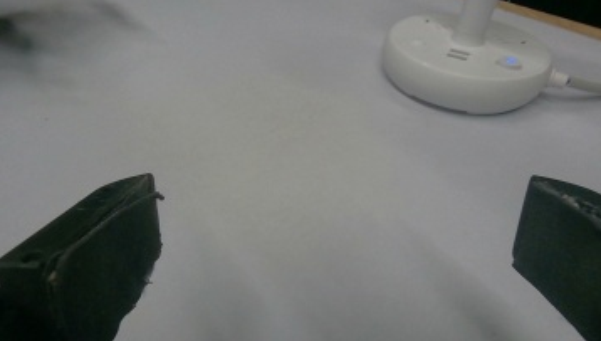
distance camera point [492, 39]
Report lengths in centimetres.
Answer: 27.1
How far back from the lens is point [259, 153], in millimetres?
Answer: 216
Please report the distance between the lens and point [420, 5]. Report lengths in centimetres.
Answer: 40.8
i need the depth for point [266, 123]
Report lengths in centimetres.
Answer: 23.9
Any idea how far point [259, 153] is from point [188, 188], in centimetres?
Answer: 4.6
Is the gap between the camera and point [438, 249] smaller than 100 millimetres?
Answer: no
